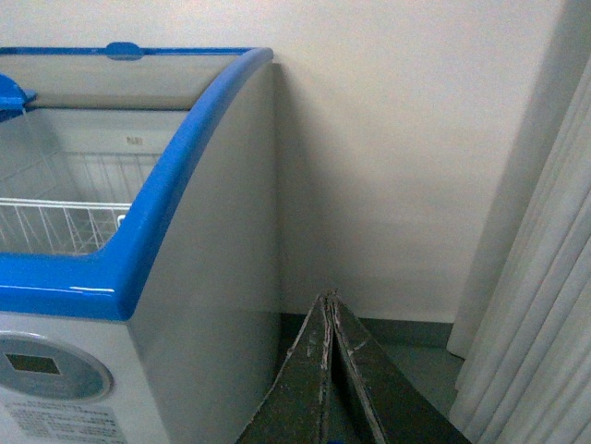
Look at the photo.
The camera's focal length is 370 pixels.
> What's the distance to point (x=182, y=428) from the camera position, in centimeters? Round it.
33 cm
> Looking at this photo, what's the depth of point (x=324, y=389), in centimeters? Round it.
7 cm
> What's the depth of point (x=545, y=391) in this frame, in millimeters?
582 mm
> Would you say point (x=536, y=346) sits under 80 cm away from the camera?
yes
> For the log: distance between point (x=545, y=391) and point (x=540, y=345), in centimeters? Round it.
7 cm
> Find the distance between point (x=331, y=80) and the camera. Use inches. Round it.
27 in
